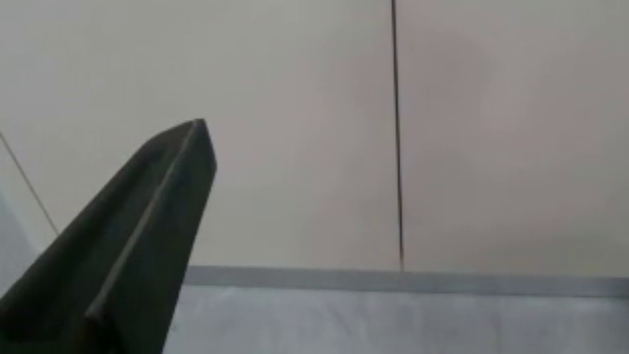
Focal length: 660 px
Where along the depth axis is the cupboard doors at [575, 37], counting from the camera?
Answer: 0.545 metres
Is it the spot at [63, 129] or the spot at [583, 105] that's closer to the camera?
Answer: the spot at [583, 105]
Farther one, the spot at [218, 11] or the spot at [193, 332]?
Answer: the spot at [193, 332]
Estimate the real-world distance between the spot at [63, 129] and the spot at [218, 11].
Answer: 0.230 metres
